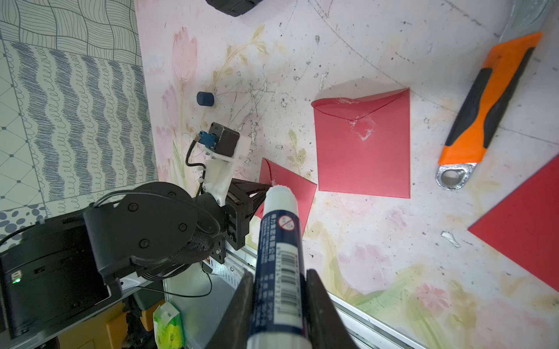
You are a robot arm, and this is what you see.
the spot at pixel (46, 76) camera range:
47 cm
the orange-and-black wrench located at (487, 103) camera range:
16 cm
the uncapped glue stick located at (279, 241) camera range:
10 cm
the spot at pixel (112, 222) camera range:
14 cm
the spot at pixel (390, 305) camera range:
25 cm
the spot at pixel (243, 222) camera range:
25 cm
